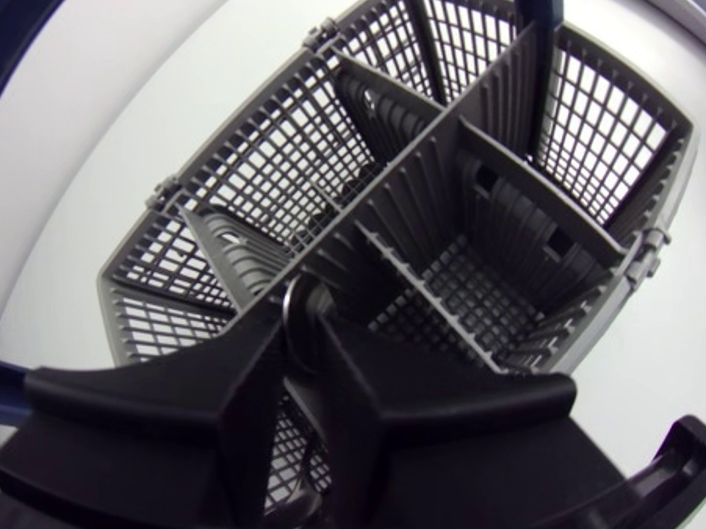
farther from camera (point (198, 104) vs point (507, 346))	point (198, 104)
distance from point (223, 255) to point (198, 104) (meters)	0.289
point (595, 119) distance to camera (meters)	0.192
